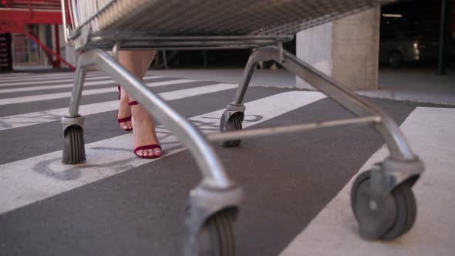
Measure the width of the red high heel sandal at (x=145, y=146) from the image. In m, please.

I'd put it at 0.064 metres.

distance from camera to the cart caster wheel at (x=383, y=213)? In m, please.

Roughly 1.286 metres.

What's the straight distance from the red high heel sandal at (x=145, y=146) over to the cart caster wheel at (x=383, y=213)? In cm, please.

I'd say 73.1 centimetres.

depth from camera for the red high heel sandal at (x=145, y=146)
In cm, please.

I'd say 179.5 centimetres.

